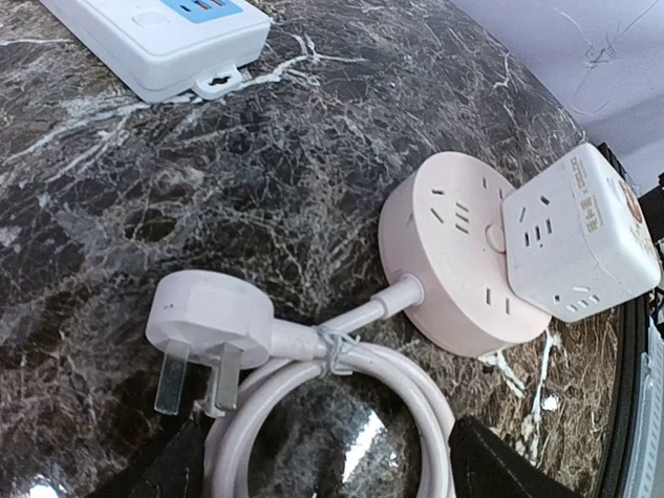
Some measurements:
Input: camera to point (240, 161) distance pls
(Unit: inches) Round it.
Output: ~6 in.
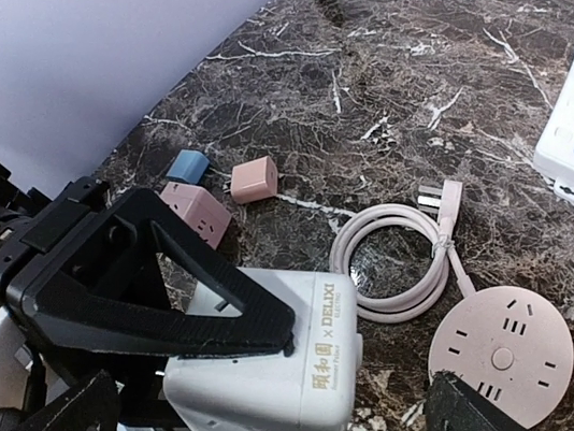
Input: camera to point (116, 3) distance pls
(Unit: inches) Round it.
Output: ~21 in.
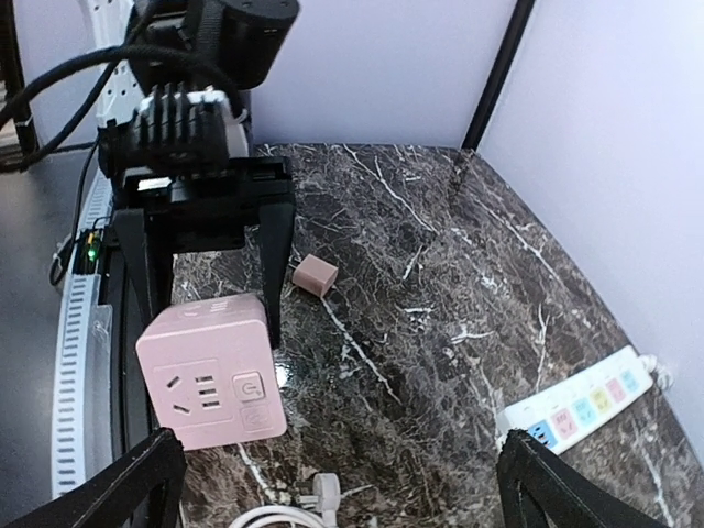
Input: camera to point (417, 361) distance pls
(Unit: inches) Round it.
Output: ~17 in.
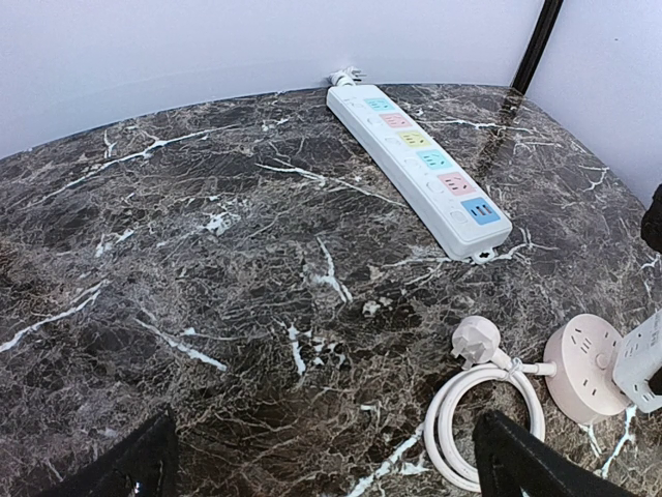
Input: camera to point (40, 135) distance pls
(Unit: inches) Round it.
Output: ~16 in.
